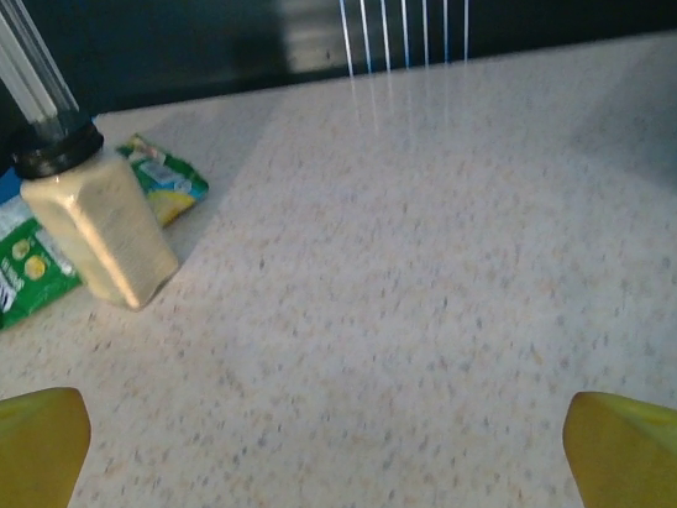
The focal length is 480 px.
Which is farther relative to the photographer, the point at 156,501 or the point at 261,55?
the point at 261,55

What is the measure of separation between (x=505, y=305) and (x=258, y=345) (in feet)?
0.405

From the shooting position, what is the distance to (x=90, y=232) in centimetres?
23.1

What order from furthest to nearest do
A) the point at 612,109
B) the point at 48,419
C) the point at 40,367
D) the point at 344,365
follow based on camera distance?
1. the point at 612,109
2. the point at 40,367
3. the point at 344,365
4. the point at 48,419

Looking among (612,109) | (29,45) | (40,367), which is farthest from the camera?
(29,45)

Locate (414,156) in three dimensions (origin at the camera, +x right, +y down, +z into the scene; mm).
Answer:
(54, -69, 343)

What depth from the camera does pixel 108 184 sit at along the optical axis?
23.0 cm

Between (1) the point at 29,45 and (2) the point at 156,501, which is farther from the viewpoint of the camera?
(1) the point at 29,45

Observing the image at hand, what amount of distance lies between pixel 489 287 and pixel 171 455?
0.170m

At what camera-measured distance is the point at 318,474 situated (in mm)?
192

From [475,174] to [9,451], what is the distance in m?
0.294

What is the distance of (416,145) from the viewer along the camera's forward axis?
354 millimetres

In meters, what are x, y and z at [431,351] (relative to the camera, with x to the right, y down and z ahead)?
(0.043, 0.045, 0.225)

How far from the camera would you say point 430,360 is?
0.222 m

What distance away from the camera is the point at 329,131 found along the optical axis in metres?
0.388

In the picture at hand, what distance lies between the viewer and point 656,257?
0.245 metres

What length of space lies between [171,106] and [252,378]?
35.1 cm

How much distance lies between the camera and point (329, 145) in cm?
37.3

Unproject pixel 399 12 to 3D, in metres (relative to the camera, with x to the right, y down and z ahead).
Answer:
(0.056, -0.221, 0.436)

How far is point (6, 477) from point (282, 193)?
27.6cm

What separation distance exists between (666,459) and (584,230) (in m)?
0.219

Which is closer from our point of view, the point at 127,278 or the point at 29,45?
the point at 127,278

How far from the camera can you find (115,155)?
23.3 centimetres
